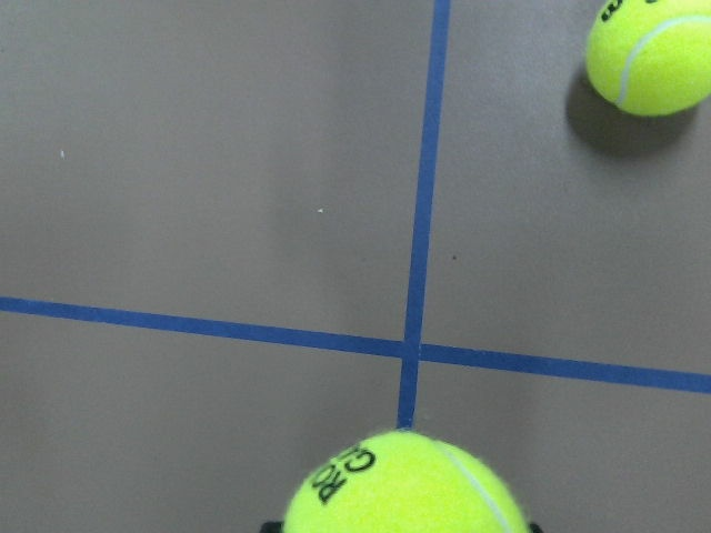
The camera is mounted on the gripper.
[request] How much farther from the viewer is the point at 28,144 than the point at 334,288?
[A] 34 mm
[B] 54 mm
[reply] B
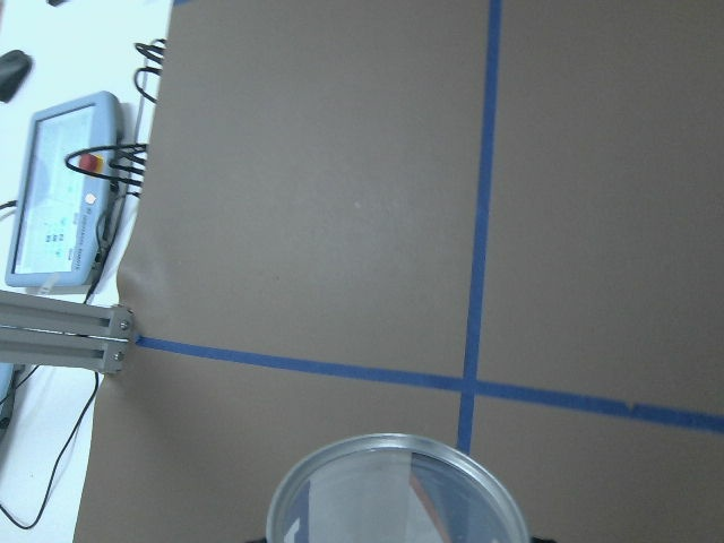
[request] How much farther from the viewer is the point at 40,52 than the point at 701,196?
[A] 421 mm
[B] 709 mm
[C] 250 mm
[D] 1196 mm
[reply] B
